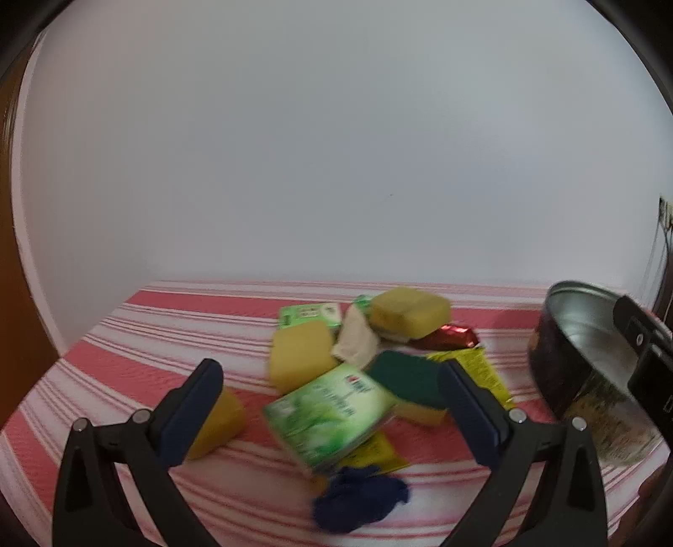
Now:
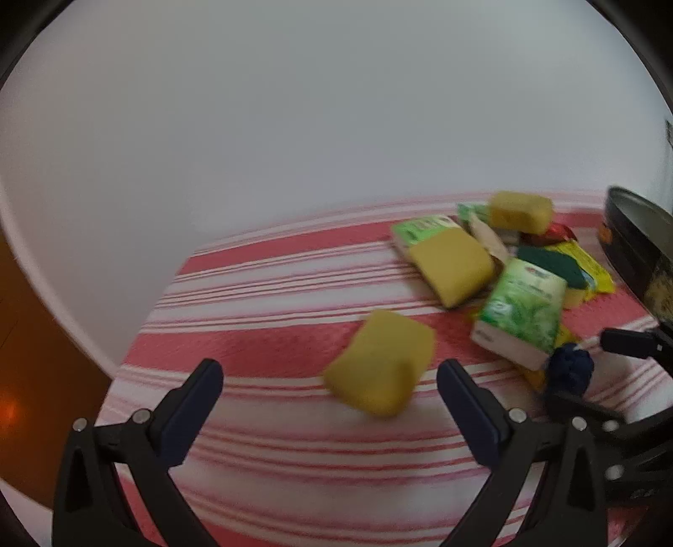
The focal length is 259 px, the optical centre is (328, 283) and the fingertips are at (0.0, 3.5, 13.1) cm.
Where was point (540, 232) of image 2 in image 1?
[418, 337]
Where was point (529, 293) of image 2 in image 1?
[325, 403]
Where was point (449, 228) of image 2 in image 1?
[320, 320]
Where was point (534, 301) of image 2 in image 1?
[324, 412]
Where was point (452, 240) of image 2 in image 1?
[311, 332]
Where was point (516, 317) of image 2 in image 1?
[291, 421]
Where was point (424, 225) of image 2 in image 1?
[305, 312]
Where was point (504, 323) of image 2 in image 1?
[274, 422]
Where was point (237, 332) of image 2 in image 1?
[136, 363]
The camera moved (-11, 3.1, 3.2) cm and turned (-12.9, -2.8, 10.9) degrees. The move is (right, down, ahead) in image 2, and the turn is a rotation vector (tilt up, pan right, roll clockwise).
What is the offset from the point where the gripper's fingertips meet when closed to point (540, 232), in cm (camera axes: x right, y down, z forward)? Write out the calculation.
In image 1: (418, 337)
Lens distortion: too large to triangulate
Estimated depth ≈ 17.8 cm
Right of the camera ≈ 19.9 cm
Down from the camera ≈ -4.8 cm
From the fingertips = (right, down, depth) − fingertips = (19.9, -4.8, 17.8) − (0.0, 3.5, 13.1) = (19.9, -8.3, 4.7) cm
Between the fingers? no
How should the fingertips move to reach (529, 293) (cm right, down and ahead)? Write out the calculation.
In image 1: (325, 403)
Lens distortion: too large to triangulate
Estimated depth ≈ 12.6 cm
Right of the camera ≈ 12.6 cm
Down from the camera ≈ 0.6 cm
From the fingertips = (right, down, depth) − fingertips = (12.6, 0.6, 12.6) − (0.0, 3.5, 13.1) = (12.6, -2.9, -0.5) cm
Between the fingers? no
